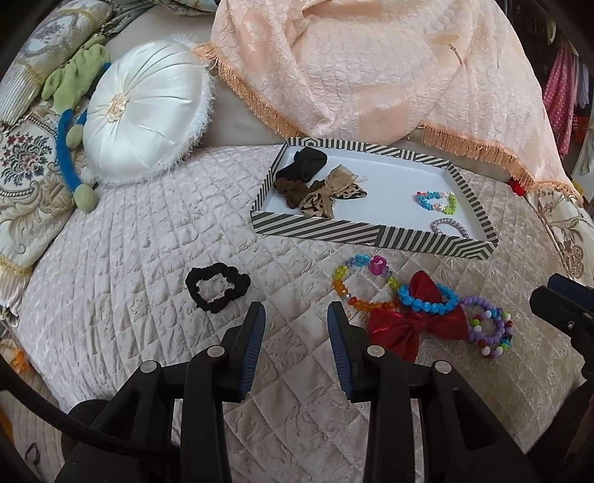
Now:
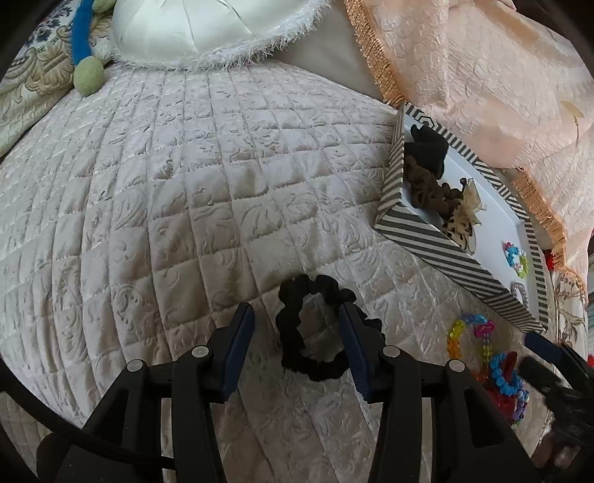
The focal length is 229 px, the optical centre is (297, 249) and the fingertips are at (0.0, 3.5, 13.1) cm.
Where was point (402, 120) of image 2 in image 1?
[283, 154]
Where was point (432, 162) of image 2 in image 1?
[296, 173]
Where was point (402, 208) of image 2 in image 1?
[257, 212]
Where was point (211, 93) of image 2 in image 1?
[164, 192]
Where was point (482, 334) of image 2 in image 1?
[380, 271]
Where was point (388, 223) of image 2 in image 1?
[257, 225]
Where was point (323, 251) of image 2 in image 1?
[223, 254]
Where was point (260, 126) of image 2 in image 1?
[192, 203]
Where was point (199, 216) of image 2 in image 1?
[164, 258]
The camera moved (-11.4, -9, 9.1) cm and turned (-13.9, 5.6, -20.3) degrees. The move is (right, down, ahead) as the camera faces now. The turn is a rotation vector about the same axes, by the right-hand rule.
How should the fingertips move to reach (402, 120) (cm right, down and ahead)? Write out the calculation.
In image 1: (283, 154)
Lens distortion: too large to triangulate
Depth by eye ≈ 21.7 cm
Right of the camera ≈ 12.4 cm
Down from the camera ≈ -15.2 cm
Offset = (right, down, depth) − fingertips = (12.4, -15.2, 21.7) − (0.0, 3.5, 13.1) = (12.4, -18.7, 8.6) cm
Between the fingers? no
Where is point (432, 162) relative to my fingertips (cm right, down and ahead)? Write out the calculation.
In image 1: (296, 173)
Lens distortion: too large to triangulate
Depth by eye ≈ 19.0 cm
Right of the camera ≈ 13.7 cm
Down from the camera ≈ -8.8 cm
Offset = (right, down, depth) − fingertips = (13.7, -8.8, 19.0) − (0.0, 3.5, 13.1) = (13.7, -12.3, 5.9) cm
Between the fingers? no
